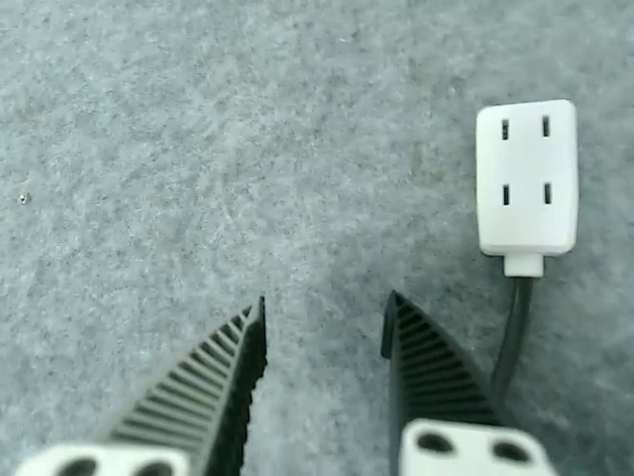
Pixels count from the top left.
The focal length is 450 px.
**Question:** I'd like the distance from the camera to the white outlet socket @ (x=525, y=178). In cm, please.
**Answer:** 14.3 cm or so.

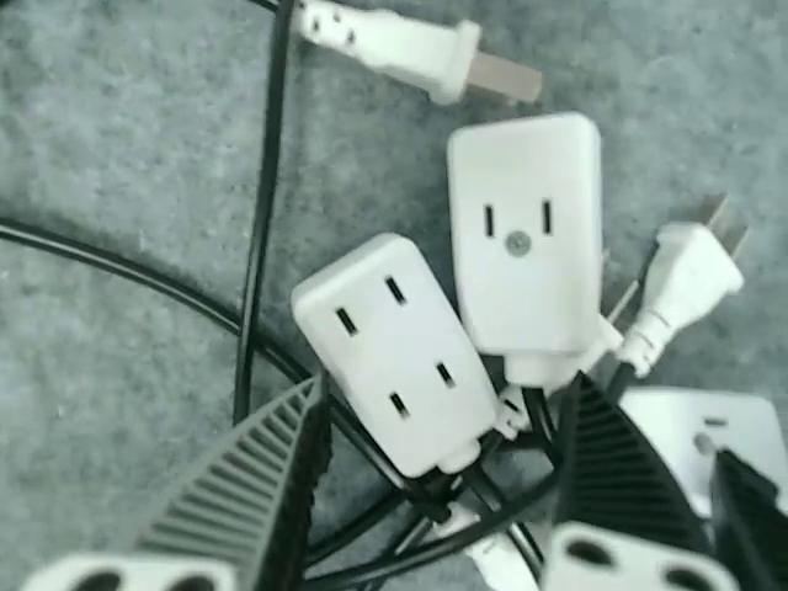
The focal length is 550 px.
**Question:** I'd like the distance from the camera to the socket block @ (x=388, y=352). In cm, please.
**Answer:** 11.8 cm or so.

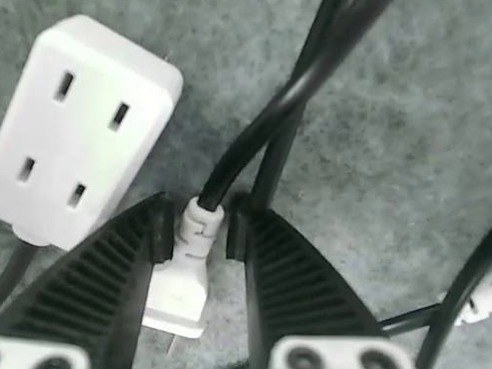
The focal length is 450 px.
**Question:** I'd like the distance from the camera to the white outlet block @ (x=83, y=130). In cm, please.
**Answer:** 9.0 cm or so.

